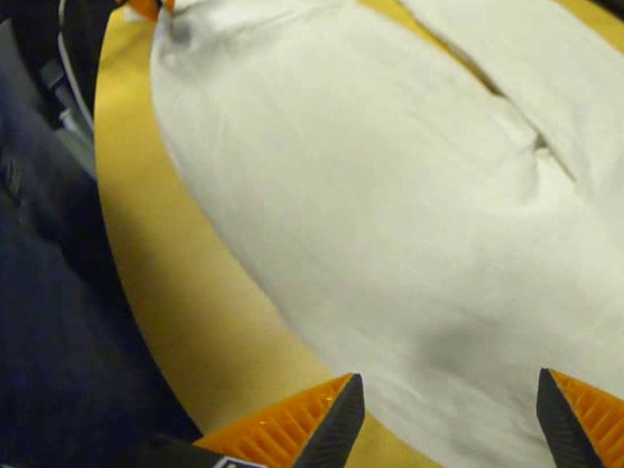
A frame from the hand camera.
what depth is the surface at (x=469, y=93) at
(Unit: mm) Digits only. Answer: 253
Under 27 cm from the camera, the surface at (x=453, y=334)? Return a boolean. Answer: True
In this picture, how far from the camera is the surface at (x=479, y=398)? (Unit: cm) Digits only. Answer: 16.4
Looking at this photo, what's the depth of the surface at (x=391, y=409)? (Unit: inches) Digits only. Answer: 6.8
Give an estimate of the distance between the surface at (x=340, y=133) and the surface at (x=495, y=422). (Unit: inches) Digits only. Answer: 9.1
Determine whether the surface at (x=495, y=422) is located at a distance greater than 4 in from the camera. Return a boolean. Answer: True
